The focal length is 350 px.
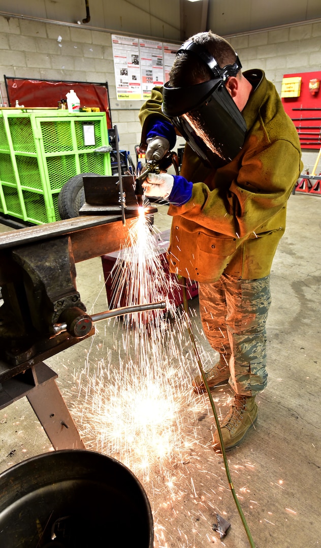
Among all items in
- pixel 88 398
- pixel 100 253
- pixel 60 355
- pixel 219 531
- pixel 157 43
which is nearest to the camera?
pixel 100 253

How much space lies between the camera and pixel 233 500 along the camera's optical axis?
64.2 inches

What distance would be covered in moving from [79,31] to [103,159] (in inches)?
120

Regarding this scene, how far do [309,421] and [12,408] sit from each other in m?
1.82

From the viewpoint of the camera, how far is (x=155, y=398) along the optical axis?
7.28 feet

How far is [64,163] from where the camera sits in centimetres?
501

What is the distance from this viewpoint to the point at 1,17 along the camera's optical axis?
5.48 m

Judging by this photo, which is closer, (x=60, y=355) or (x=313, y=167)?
(x=60, y=355)

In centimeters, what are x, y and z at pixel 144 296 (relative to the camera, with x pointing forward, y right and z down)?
(295, -14, 19)

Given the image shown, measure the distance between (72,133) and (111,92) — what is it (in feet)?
10.6

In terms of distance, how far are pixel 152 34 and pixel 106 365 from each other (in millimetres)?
8319

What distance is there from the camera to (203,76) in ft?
4.04

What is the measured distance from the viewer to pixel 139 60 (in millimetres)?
7848

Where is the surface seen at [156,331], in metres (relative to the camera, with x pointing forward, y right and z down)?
(2.96, -0.03, 0.49)

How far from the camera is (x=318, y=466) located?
5.85ft

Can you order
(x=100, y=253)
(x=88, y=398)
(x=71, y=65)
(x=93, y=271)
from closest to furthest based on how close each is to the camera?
(x=100, y=253) < (x=88, y=398) < (x=93, y=271) < (x=71, y=65)

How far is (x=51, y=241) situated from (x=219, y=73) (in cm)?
85

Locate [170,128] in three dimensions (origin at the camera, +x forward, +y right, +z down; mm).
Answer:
(1852, 56, -776)

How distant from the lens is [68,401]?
2.22m

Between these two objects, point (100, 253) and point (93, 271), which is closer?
point (100, 253)

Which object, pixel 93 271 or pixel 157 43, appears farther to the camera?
pixel 157 43

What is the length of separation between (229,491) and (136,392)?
32.5 inches

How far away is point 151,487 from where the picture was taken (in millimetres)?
1675
